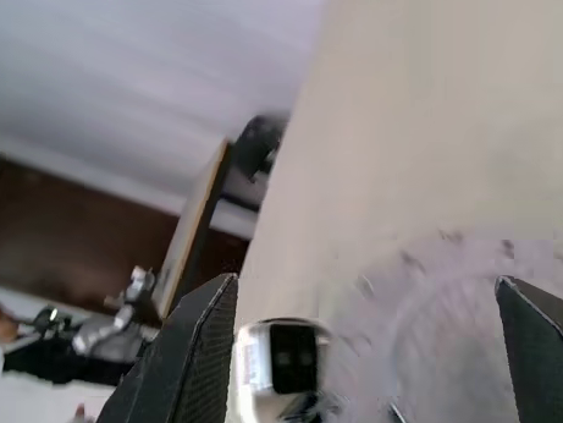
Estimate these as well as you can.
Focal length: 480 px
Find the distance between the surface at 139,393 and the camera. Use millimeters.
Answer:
The depth is 72 millimeters.
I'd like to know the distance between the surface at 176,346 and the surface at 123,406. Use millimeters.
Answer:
Just about 12 millimeters.
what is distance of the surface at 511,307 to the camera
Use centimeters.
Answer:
Maybe 9.7 centimeters.
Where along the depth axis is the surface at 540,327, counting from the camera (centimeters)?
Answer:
About 8.4 centimeters from the camera.
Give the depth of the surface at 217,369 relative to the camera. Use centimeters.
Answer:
Depth: 8.7 centimeters.
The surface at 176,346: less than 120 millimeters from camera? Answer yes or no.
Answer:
Yes
